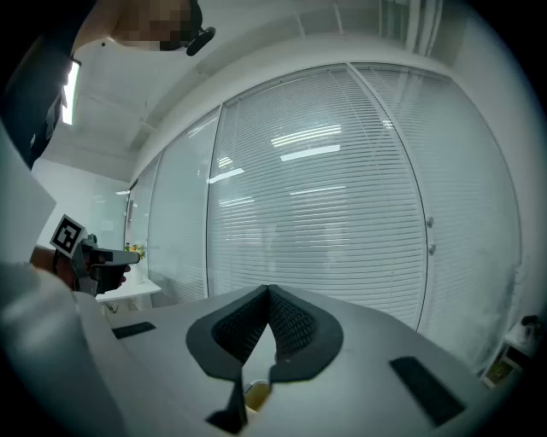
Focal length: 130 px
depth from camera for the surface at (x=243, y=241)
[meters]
The surface at (x=243, y=241) sits about 0.575 m away.

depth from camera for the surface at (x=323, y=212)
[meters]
The surface at (x=323, y=212) sits about 0.455 m away.

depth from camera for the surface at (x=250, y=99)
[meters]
The surface at (x=250, y=99) sits about 0.715 m away.

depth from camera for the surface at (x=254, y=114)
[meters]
The surface at (x=254, y=114) sits about 0.672 m away.

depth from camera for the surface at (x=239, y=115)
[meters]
The surface at (x=239, y=115) sits about 0.719 m away.

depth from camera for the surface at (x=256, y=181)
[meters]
The surface at (x=256, y=181) sits about 0.589 m away.

